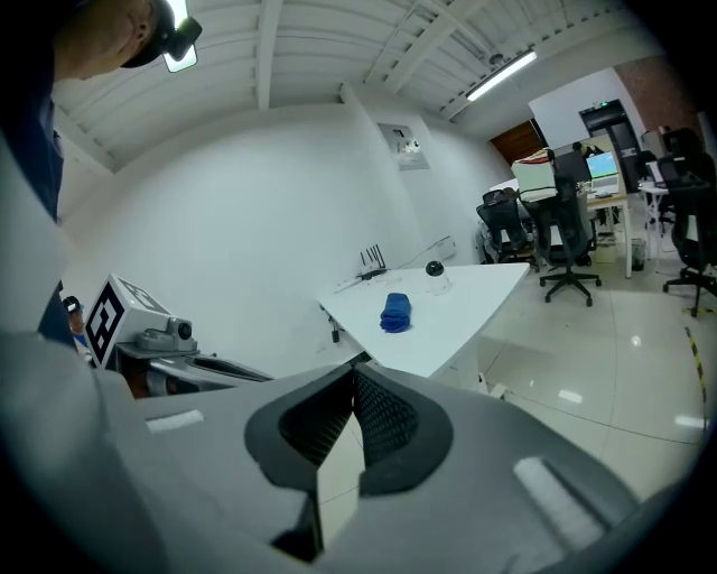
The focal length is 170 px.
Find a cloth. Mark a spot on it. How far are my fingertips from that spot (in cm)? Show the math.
Where the fingertips would meet: pixel (344, 362), depth ≈ 10.7 cm
Cloth: pixel (396, 312), depth ≈ 44.6 cm
Ahead = object depth − fingertip depth = 44.6 − 10.7 = 33.9 cm
Right of the fingertips ≈ 11.6 cm
Down from the fingertips ≈ 2.8 cm
Total distance = √(ahead² + right² + down²) = √(33.9² + 11.6² + 2.8²) = 35.9 cm
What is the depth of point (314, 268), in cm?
135.7
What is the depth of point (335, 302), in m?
1.039
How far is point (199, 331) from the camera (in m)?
1.007
